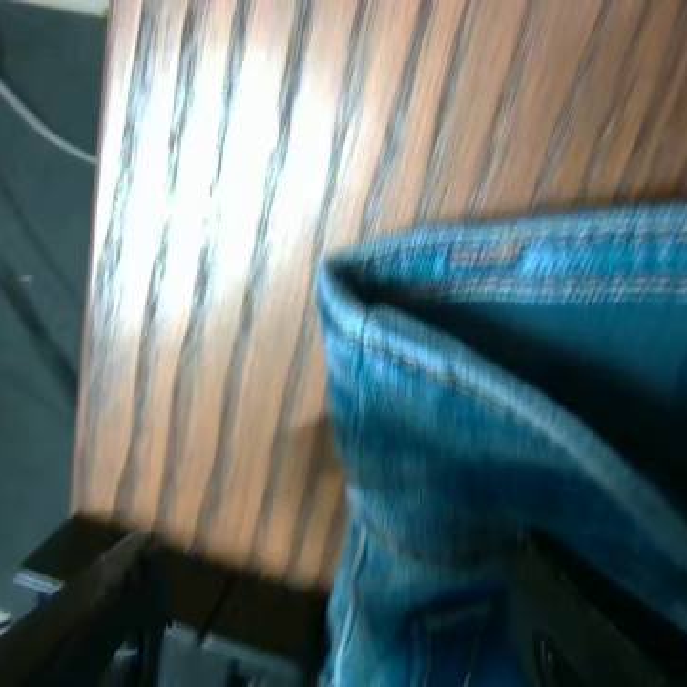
Should a rope on the jeans seen at (x=640, y=439) be pulled rightwards to centre it in the frame?
no

Measured horizontally, which side edge of the photo is a longer distance from the waistband seen at (x=584, y=258): left or right?
left

